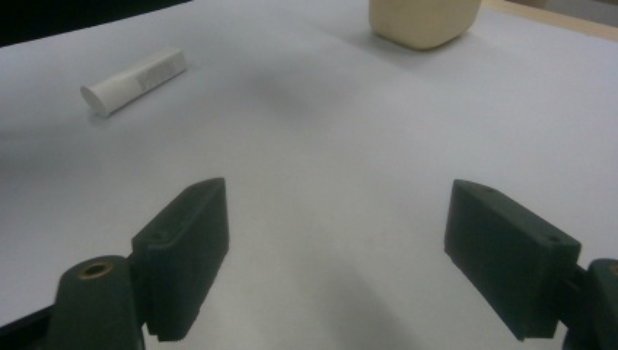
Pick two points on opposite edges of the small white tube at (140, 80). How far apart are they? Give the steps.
Physical size: about 8.9 cm
Edges: (89, 104), (184, 60)
Size in pixels = sqrt((184 - 89)^2 + (104 - 60)^2) = 105 px
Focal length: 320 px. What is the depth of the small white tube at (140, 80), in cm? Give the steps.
Distance from the camera = focal length * physical size / size in pixels = 320 * 8.9 / 105 = 27.1 cm
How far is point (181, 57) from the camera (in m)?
0.292
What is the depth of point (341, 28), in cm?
34.3
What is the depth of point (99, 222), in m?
0.181
